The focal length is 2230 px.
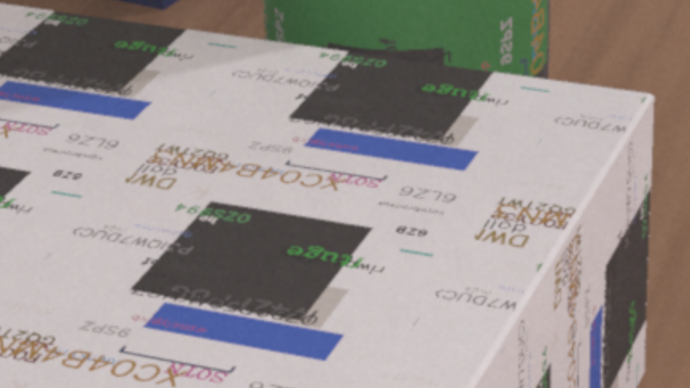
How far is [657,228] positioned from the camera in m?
0.483

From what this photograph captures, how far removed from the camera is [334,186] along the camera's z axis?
375 mm

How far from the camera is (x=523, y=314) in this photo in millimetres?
341

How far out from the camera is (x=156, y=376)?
32.6 centimetres

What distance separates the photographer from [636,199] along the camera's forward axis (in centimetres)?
40.3

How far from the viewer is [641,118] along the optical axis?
39.6 cm

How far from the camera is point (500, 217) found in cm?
36.4
